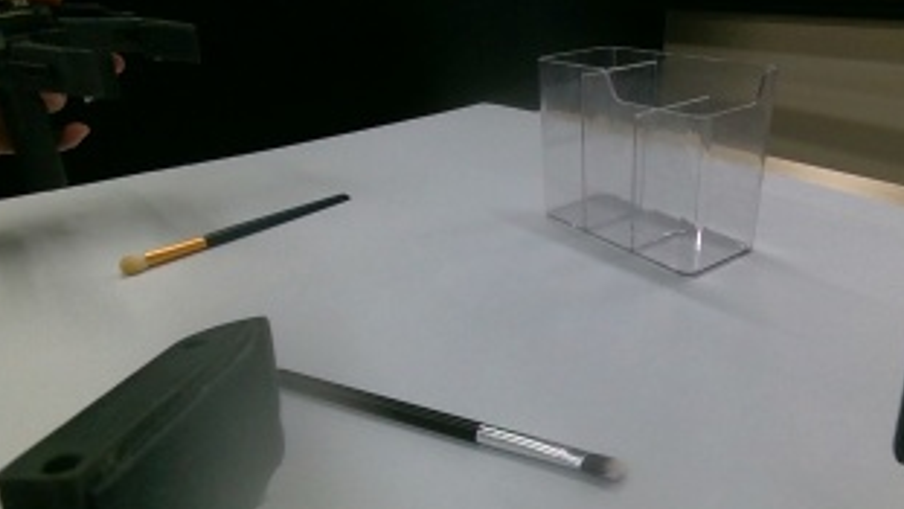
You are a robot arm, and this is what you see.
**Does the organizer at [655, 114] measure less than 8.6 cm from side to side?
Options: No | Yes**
No

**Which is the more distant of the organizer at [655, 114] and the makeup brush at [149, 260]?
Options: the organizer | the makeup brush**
the makeup brush

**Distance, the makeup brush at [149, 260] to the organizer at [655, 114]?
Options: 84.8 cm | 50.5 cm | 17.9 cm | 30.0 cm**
30.0 cm

